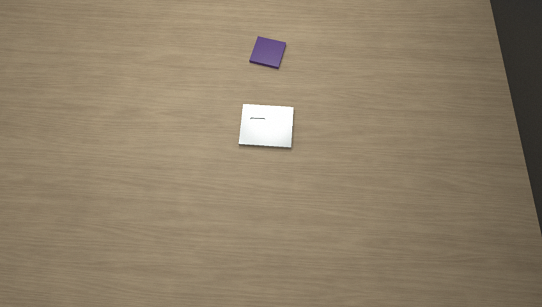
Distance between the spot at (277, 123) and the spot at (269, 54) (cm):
17.8 cm
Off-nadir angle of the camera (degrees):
18 degrees
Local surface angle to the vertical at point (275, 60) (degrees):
90 degrees
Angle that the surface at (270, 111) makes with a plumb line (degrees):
90 degrees
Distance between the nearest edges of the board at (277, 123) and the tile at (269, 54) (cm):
10.1 cm
